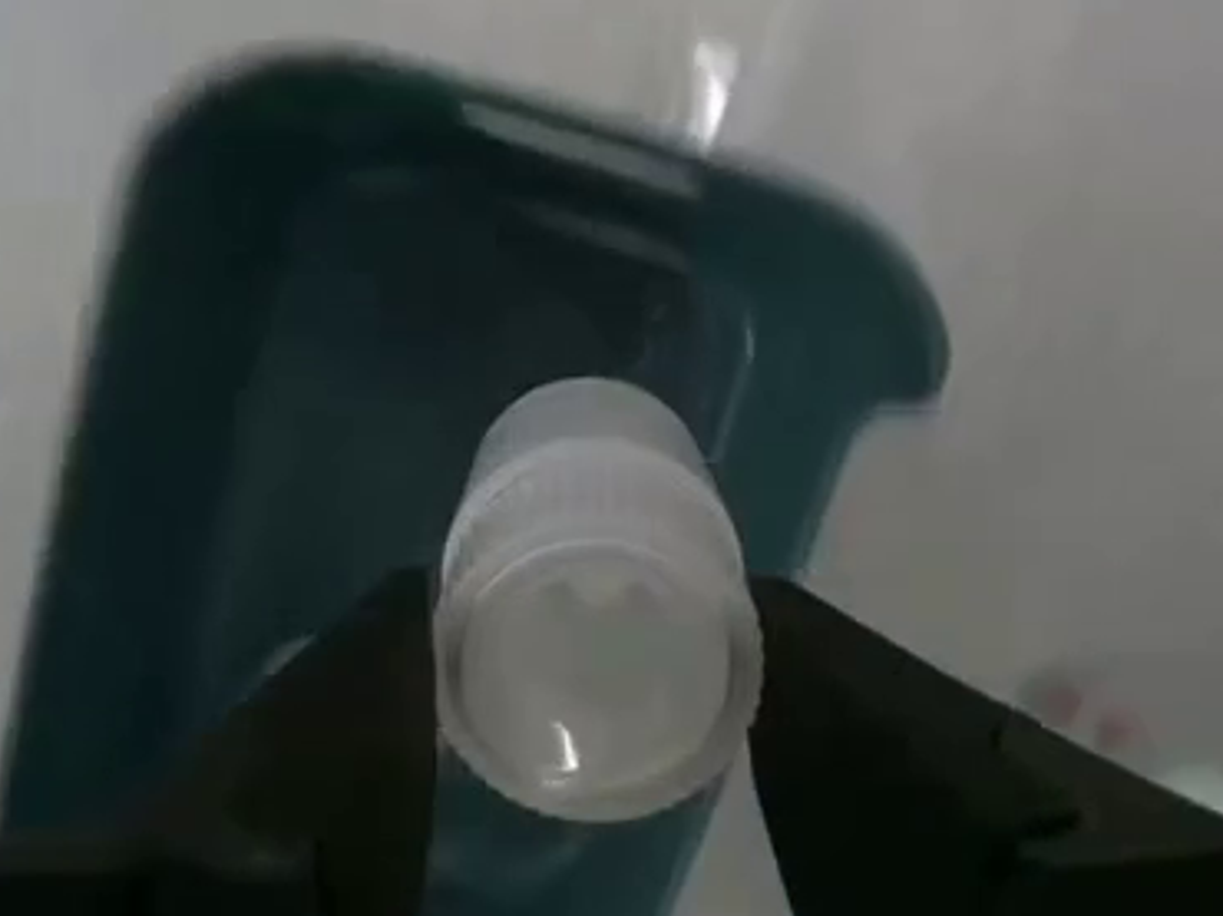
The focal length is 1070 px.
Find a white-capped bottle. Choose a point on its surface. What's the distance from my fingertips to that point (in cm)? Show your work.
Where the fingertips would meet: at (594, 621), depth ≈ 11.0 cm
White-capped bottle: at (593, 639), depth ≈ 10.0 cm
Forward = object depth - fingertip depth = 10.0 - 11.0 = -1.0 cm
Right of the fingertips ≈ -0.1 cm
Down from the fingertips ≈ 0.0 cm
Distance = √(forward² + right² + down²) = √((-1.0)² + (-0.1)² + 0.0²) = 1.0 cm
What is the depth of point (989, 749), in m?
0.07
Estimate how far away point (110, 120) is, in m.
0.26
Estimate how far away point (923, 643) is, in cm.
28.1
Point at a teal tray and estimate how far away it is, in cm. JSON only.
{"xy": [190, 424], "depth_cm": 24.0}
